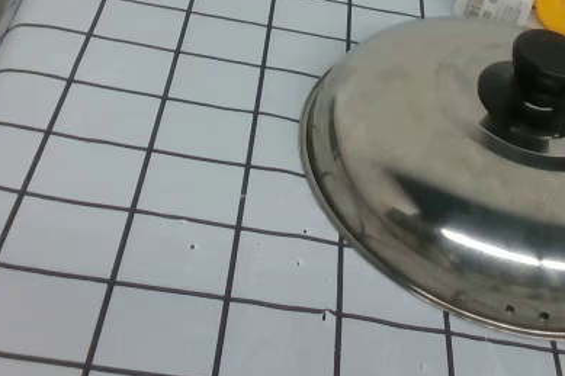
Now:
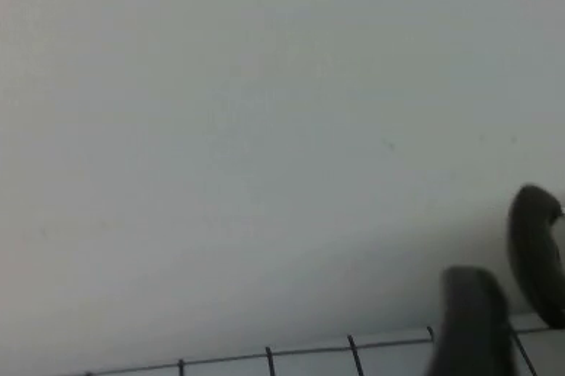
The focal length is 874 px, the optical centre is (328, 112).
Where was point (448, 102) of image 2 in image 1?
out of view
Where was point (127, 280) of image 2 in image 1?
out of view
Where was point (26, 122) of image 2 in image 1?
out of view
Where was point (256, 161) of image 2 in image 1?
out of view
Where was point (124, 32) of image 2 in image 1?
out of view
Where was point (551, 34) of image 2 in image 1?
out of view
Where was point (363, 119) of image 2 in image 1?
out of view
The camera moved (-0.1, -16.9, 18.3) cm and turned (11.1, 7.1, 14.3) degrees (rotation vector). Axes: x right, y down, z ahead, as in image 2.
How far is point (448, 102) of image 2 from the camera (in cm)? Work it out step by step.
Same point in image 1: out of view, so can't triangulate
Estimated depth ≈ 51.6 cm
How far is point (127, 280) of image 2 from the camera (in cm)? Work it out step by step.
Same point in image 1: out of view, so can't triangulate
Estimated depth ≈ 52.5 cm
